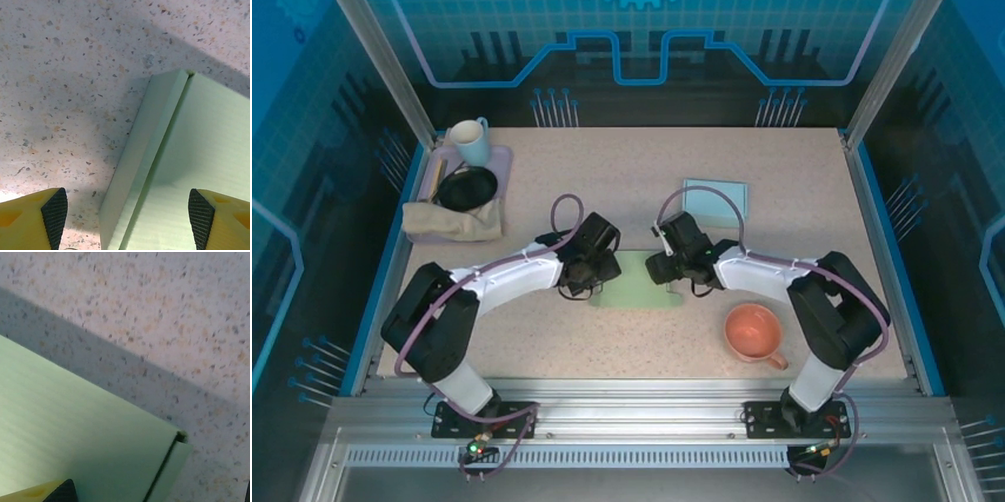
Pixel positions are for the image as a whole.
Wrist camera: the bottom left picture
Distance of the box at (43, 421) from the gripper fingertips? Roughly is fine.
about 53 mm
